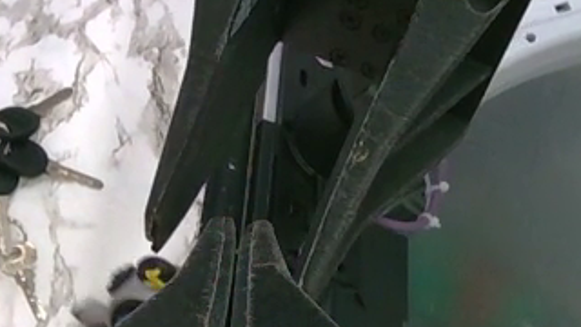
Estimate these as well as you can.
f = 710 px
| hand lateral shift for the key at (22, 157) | 13.4 centimeters to the left. |
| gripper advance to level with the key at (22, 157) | 17.1 centimeters. |
